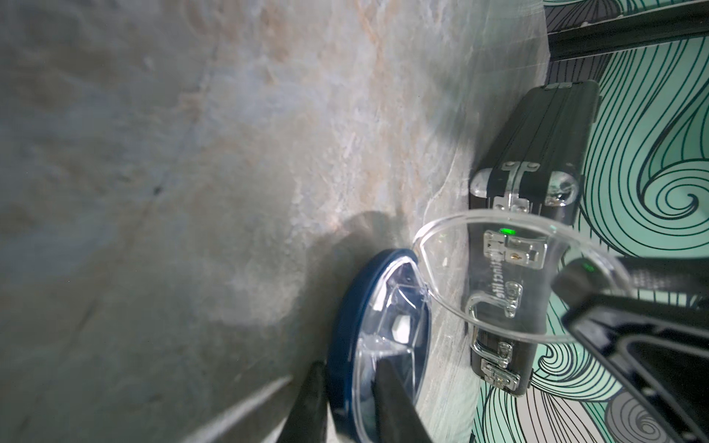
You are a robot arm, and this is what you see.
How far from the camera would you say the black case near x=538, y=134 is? approximately 209 mm
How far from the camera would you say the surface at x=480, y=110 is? approximately 197 mm
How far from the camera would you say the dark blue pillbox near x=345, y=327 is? approximately 90 mm
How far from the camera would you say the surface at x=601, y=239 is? approximately 419 mm
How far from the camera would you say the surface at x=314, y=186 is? approximately 83 mm
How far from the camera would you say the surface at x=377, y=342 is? approximately 99 mm
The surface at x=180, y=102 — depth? approximately 52 mm
